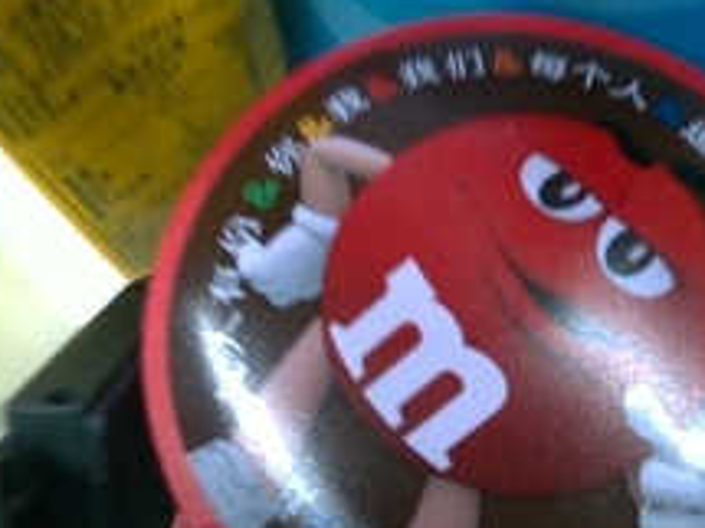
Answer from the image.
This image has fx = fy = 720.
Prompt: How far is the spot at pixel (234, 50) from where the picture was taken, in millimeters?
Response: ~99 millimeters

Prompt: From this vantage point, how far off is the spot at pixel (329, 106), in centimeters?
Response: ~6 centimeters

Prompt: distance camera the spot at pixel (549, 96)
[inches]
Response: ~2 inches

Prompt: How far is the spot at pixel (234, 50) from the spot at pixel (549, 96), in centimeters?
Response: ~5 centimeters

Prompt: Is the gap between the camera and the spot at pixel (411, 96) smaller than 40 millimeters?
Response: no

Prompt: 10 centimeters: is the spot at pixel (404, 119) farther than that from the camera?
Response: no

